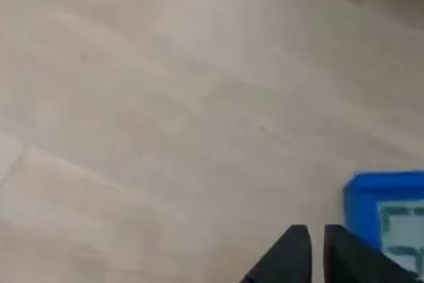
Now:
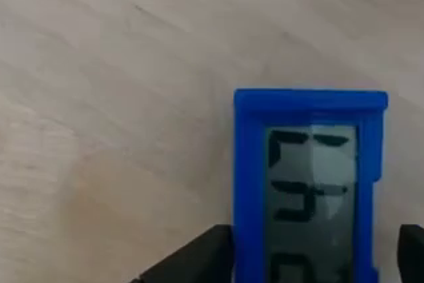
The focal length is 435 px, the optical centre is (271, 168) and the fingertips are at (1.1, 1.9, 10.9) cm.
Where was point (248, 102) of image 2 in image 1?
[364, 183]
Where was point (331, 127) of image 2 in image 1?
out of view
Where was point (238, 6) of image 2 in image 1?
[337, 121]
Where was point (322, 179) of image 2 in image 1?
out of view
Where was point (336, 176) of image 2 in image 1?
out of view
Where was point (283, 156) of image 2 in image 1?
[392, 226]
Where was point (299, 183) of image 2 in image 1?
[409, 247]
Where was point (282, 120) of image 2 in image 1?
[389, 197]
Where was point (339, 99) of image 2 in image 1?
out of view
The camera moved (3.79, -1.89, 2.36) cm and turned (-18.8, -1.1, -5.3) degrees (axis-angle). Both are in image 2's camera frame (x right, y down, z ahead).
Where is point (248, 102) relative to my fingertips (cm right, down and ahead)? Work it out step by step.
Match in image 1: (364, 183)
Lens distortion: small
Without the rotation = (364, 183) rotated by (18.8, 1.1, 5.3) degrees = (382, 46)
Disparity in x = 382 - 248 = 134 px
Pixels from centre = 382 - 271 = 111 px
Depth = (focal length * move right - pixels from centre * move ahead) / disparity = (435 * 3.79 - 111 * 2.36) / 134 = (1648.65 - 261.96) / 134 = 1386.69 / 134 = 10.3 cm
Right of the camera = (x - centre x) * depth / focal length = (248 - 271) * 10.3 / 435 = -0.5 cm
Down from the camera = (y - centre y) * depth / focal length = (102 - 168) * 10.3 / 435 = -1.6 cm
Offset = (right, down, depth) - fingertips = (-0.5, -1.6, 10.3) - (1.1, 1.9, 10.9) = (-1.6, -3.5, -0.6) cm
Is that point where the fingertips would close? no
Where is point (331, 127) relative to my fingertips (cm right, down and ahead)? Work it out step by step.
Match in image 1: out of view, so can't triangulate
Estimated depth ~ 10.2 cm
Right of the camera = (x - centre x) * depth / focal length = (331 - 271) * 10.2 / 435 = 1.4 cm
Down from the camera = (y - centre y) * depth / focal length = (127 - 168) * 10.2 / 435 = -1.0 cm
Offset = (right, down, depth) - fingertips = (1.4, -1.0, 10.2) - (1.1, 1.9, 10.9) = (0.3, -2.9, -0.7) cm
Is that point where the fingertips would close? no
